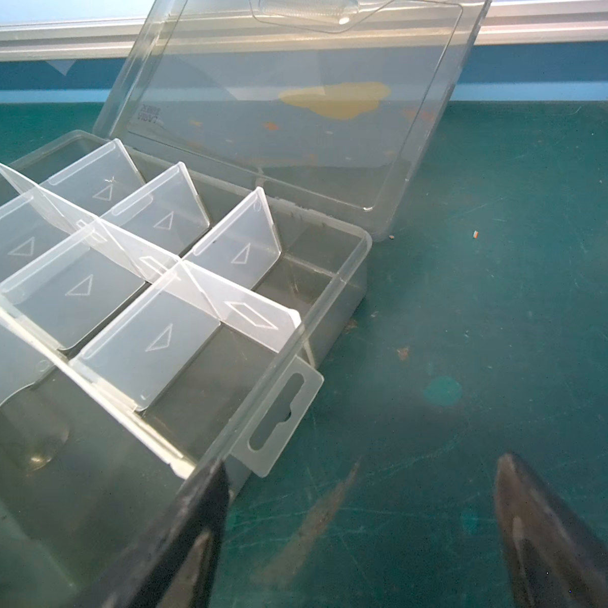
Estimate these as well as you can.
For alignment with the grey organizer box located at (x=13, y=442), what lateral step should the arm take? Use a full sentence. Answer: The off-center distance of the grey organizer box located at (x=13, y=442) from the gripper centerline is 7.0 inches to the left.
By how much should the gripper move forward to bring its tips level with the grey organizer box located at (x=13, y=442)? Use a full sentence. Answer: For the fingertips to be even with the grey organizer box located at (x=13, y=442), the arm must advance 2.5 inches.
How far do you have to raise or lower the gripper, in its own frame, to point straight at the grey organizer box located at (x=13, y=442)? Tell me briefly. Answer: You'd move 2.3 inches down.
